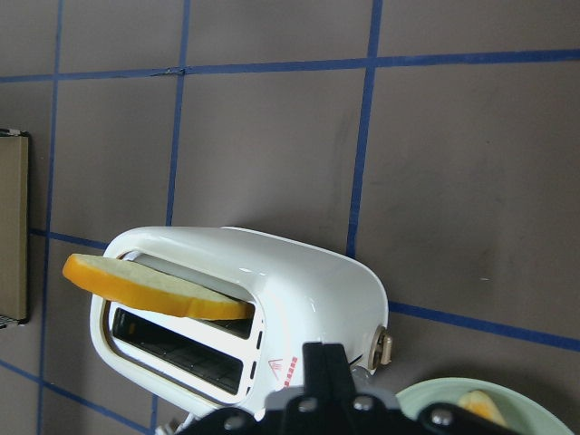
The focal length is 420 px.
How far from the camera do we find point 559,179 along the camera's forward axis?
1.151 ft

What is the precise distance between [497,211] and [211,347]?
26.8 centimetres

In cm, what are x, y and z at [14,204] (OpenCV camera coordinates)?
(-43.7, -2.1, 66.0)

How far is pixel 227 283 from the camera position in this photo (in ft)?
1.02

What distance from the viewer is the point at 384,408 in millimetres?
112

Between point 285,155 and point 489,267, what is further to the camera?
point 285,155

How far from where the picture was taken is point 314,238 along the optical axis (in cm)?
45.2

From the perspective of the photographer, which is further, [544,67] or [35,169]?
[35,169]

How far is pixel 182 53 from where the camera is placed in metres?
0.53

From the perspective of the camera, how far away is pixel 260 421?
11.4 cm

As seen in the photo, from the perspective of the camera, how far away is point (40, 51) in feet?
2.14

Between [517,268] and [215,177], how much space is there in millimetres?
335

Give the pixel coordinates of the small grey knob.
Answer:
[384, 349]

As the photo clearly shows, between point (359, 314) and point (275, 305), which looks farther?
point (359, 314)

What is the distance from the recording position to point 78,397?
0.63 m

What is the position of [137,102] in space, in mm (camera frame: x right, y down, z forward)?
(-206, -153, 562)

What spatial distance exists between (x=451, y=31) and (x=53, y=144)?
57.3 cm

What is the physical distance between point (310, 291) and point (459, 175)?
0.640 feet
